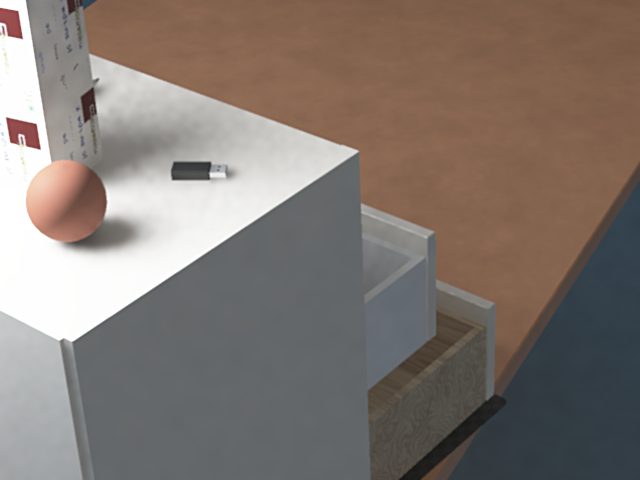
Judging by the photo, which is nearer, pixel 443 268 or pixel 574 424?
pixel 443 268

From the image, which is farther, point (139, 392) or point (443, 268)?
point (443, 268)

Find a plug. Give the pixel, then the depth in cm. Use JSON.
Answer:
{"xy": [197, 171], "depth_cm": 116.1}

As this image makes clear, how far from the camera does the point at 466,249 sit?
1.820m

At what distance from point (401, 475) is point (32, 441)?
1.561ft

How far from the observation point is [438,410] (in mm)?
1488

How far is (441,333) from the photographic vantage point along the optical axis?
1.544m

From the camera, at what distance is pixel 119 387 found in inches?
41.59

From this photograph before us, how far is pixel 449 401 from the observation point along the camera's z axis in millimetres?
1499

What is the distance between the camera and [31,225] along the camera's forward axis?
1.124 metres

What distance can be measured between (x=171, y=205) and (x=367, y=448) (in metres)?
0.329

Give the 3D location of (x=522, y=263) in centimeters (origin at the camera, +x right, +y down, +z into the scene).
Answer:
(23.1, 2.7, 179.1)

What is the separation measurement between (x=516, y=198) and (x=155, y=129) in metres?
0.769

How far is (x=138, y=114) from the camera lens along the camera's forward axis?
4.126 feet

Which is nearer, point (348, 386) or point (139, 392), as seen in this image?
point (139, 392)

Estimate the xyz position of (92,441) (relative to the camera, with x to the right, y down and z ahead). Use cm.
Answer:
(-15.2, 13.5, 105.2)

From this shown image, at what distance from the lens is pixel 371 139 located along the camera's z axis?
204.7 cm

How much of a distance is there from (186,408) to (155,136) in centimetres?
22.8
